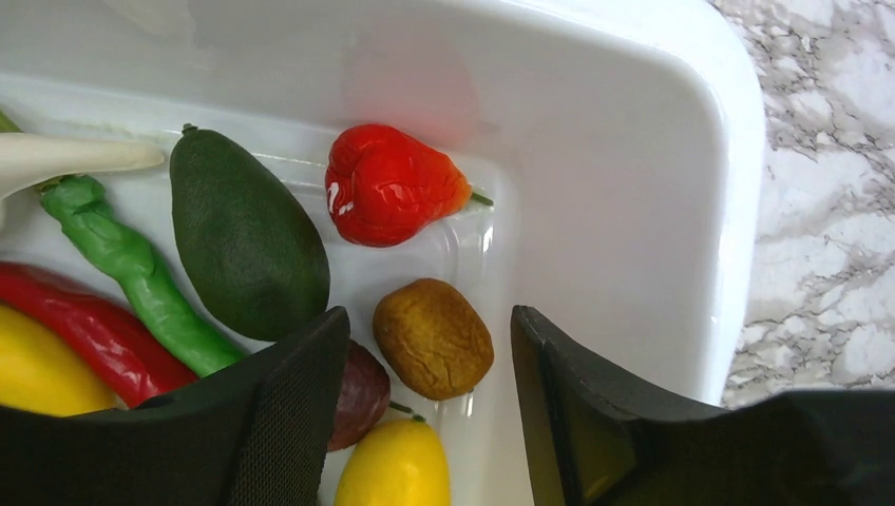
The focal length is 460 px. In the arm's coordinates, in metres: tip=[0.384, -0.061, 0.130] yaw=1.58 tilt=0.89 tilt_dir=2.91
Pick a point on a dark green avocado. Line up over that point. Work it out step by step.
Dark green avocado: at (248, 232)
Where the gripper would land: (386, 292)
Error right in the picture ≈ -0.062 m
Error up in the picture ≈ 0.029 m
Picture right, in the arm's axes = (cos(yaw), sin(yaw)) = (cos(1.58), sin(1.58)) = (-0.009, 1.000)
Picture up, in the arm's axes = (-sin(yaw), cos(yaw)) = (-1.000, -0.009)
Move = error right × picture right + error up × picture up = -0.062 × (-0.009, 1.000) + 0.029 × (-1.000, -0.009) = (-0.028, -0.062) m
New position = tip + move = (0.384, -0.061) + (-0.028, -0.062) = (0.356, -0.123) m
Distance to move = √((-0.028)² + (-0.062)²) = 0.068 m
Already lined up (within 0.02 m)? 0.068 ≥ 0.02, so no
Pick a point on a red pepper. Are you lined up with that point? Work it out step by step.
Red pepper: at (391, 185)
Where the gripper would land: (386, 292)
Error right in the picture ≈ -0.004 m
Error up in the picture ≈ 0.050 m
Picture right, in the arm's axes = (cos(yaw), sin(yaw)) = (cos(1.58), sin(1.58)) = (-0.009, 1.000)
Picture up, in the arm's axes = (-sin(yaw), cos(yaw)) = (-1.000, -0.009)
Move = error right × picture right + error up × picture up = -0.004 × (-0.009, 1.000) + 0.050 × (-1.000, -0.009) = (-0.050, -0.004) m
New position = tip + move = (0.384, -0.061) + (-0.050, -0.004) = (0.334, -0.065) m
Distance to move = √((-0.050)² + (-0.004)²) = 0.050 m
Lined up (within 0.02 m)? 0.050 ≥ 0.02, so no
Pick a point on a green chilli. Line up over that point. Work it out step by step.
Green chilli: at (137, 269)
Where the gripper would land: (386, 292)
Error right in the picture ≈ -0.112 m
Error up in the picture ≈ 0.013 m
Picture right, in the arm's axes = (cos(yaw), sin(yaw)) = (cos(1.58), sin(1.58)) = (-0.009, 1.000)
Picture up, in the arm's axes = (-sin(yaw), cos(yaw)) = (-1.000, -0.009)
Move = error right × picture right + error up × picture up = -0.112 × (-0.009, 1.000) + 0.013 × (-1.000, -0.009) = (-0.012, -0.112) m
New position = tip + move = (0.384, -0.061) + (-0.012, -0.112) = (0.372, -0.173) m
Distance to move = √((-0.012)² + (-0.112)²) = 0.113 m
Already lined up (within 0.02 m)? 0.113 ≥ 0.02, so no
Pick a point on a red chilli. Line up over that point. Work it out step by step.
Red chilli: at (90, 332)
Where the gripper would land: (386, 292)
Error right in the picture ≈ -0.129 m
Error up in the picture ≈ -0.015 m
Picture right, in the arm's axes = (cos(yaw), sin(yaw)) = (cos(1.58), sin(1.58)) = (-0.009, 1.000)
Picture up, in the arm's axes = (-sin(yaw), cos(yaw)) = (-1.000, -0.009)
Move = error right × picture right + error up × picture up = -0.129 × (-0.009, 1.000) + (-0.015) × (-1.000, -0.009) = (0.016, -0.129) m
New position = tip + move = (0.384, -0.061) + (0.016, -0.129) = (0.400, -0.190) m
Distance to move = √(0.016² + (-0.129)²) = 0.130 m
Already lined up (within 0.02 m)? 0.130 ≥ 0.02, so no
